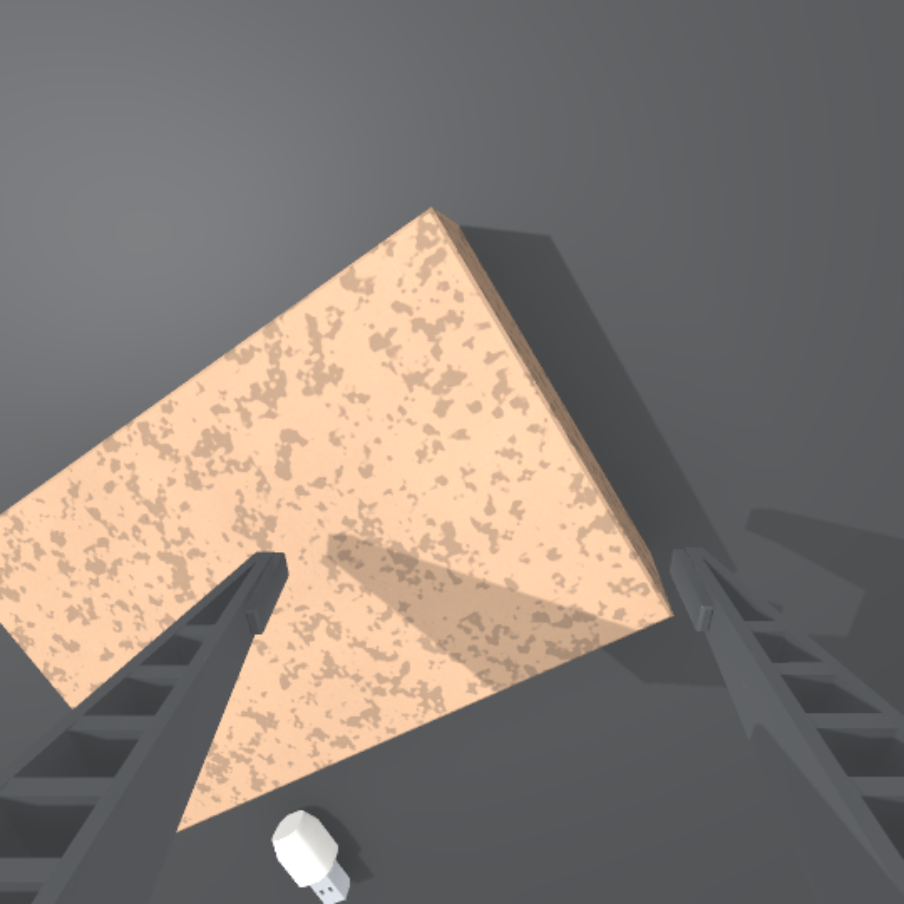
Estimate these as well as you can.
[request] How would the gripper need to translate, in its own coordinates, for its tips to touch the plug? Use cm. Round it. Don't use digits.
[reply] left five centimetres / down twelve centimetres / forward one centimetre
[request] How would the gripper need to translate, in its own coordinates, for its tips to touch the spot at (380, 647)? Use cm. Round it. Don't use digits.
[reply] left two centimetres / down three centimetres / forward one centimetre
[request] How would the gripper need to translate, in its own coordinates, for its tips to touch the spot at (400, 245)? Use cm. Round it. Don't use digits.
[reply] left one centimetre / up six centimetres / forward two centimetres
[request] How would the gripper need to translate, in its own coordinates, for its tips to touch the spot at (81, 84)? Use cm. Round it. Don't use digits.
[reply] left ten centimetres / up nine centimetres / forward seven centimetres
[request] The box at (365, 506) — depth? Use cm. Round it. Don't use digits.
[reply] twelve centimetres
